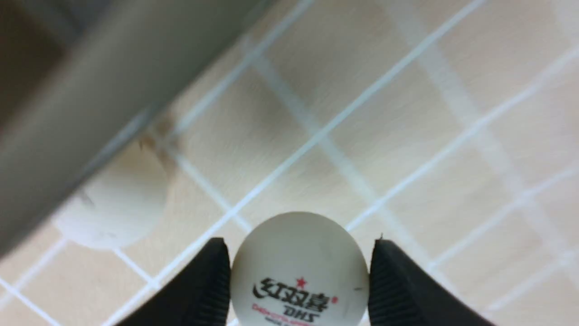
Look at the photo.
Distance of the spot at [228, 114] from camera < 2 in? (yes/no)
No.

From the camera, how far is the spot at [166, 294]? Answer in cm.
Seen from the camera, the spot at [166, 294] lies at a depth of 8.5 cm.

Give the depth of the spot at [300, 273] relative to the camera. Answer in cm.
The camera is separated from the spot at [300, 273] by 9.7 cm.

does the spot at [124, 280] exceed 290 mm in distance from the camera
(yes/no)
No.

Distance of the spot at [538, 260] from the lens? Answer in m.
The spot at [538, 260] is at a depth of 0.177 m.

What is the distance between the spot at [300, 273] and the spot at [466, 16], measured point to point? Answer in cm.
The estimated distance from the spot at [466, 16] to the spot at [300, 273] is 10.8 cm.

